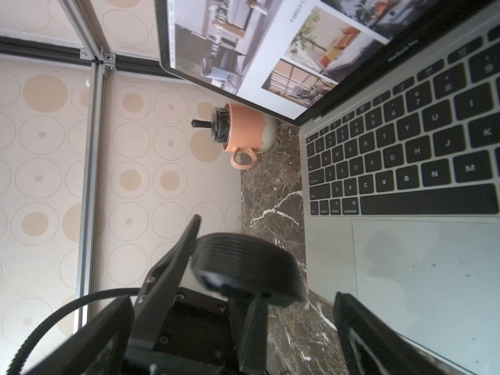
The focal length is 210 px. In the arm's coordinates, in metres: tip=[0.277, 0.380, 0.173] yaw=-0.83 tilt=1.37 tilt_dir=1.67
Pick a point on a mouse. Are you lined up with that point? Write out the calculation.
Mouse: pixel (247, 269)
Where the gripper would land if it went straight down: (467, 285)
Offset right in the image ~ 0.005 m (as if seen from straight overhead; perspective puts the point's pixel left of the landing spot)
Offset up in the image ~ 0.016 m
Image right, in the arm's axes = (cos(yaw), sin(yaw)) = (cos(-0.83), sin(-0.83)) = (0.675, -0.738)
Image up, in the arm's axes = (-sin(yaw), cos(yaw)) = (0.738, 0.675)
Move = offset right * image right + offset up * image up = 0.005 * (0.675, -0.738) + 0.016 * (0.738, 0.675) = (0.015, 0.007) m
Target = tip + move = (0.277, 0.380) + (0.015, 0.007) = (0.292, 0.387) m
Length of the move = sqrt(0.015**2 + 0.007**2) = 0.017 m
Lined up (within 0.02 m)? 0.017 < 0.02, so yes
